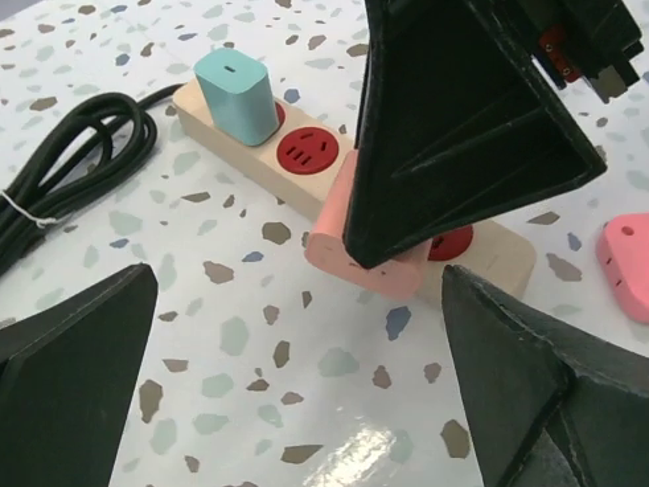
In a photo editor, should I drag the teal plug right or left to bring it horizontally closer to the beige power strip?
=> Right
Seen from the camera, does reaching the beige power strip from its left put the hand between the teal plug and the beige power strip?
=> Yes
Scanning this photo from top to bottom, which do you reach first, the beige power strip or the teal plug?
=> The teal plug
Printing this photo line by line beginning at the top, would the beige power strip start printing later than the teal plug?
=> Yes
